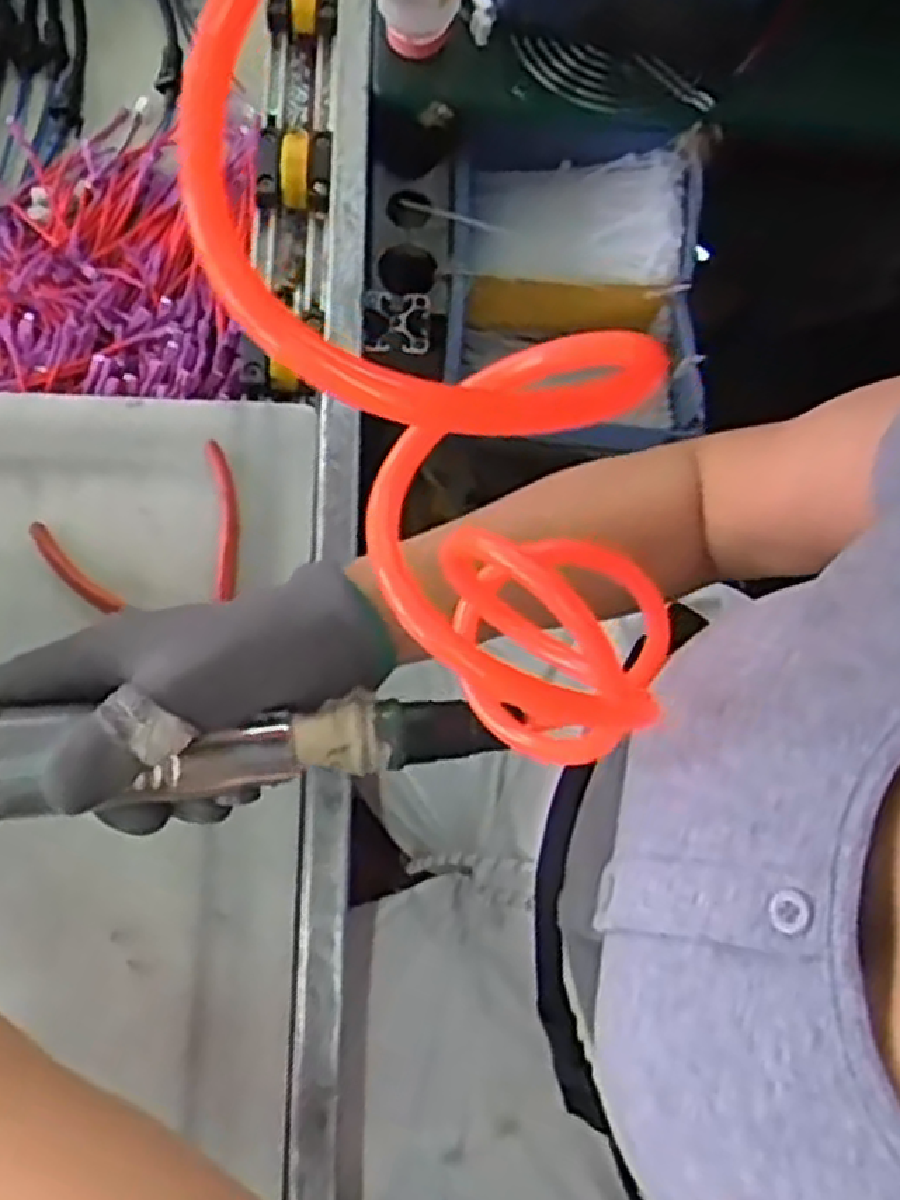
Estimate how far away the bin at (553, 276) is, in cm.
67.6
